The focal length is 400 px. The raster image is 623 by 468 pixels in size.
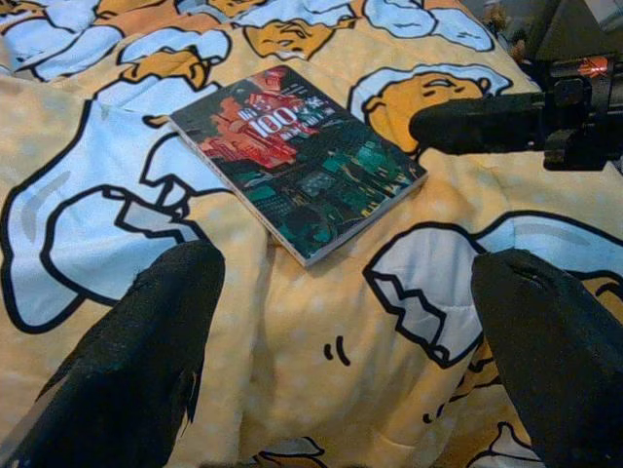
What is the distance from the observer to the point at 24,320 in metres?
0.258

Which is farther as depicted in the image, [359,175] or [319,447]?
[319,447]

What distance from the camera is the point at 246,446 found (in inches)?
13.45

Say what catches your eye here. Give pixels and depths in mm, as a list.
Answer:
- book (296, 161): 348 mm

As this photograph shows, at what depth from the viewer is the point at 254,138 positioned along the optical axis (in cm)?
35.9

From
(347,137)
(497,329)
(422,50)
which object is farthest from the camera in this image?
(422,50)

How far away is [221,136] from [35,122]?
15.6cm

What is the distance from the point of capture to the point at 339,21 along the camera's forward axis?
55.6 cm

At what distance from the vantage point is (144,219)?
30.1 cm

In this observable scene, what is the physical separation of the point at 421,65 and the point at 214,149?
271 millimetres

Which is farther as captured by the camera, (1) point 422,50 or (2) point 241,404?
(1) point 422,50

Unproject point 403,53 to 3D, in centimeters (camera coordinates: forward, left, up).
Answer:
(48.5, -10.8, 22.6)

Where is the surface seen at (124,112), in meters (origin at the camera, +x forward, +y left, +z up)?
(0.378, 0.186, 0.120)

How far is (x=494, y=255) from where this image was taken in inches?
3.83

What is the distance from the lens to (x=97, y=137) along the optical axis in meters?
0.350

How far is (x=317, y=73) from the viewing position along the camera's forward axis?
45.4cm

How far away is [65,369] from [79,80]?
49.3cm

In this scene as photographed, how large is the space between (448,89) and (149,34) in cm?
39.2
